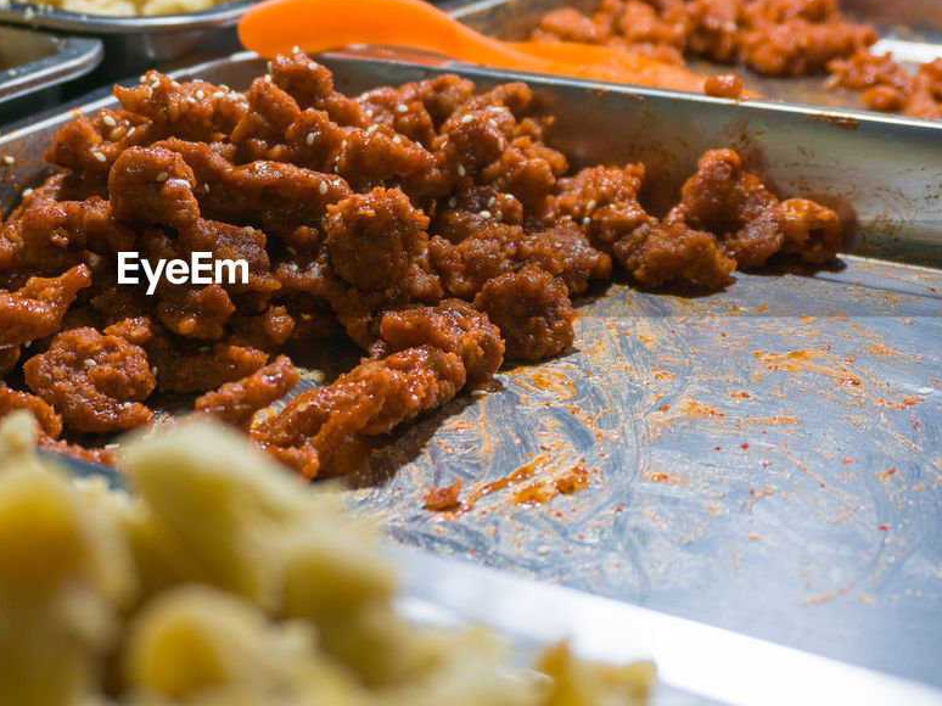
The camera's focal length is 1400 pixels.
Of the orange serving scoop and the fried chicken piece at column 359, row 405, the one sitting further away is the orange serving scoop.
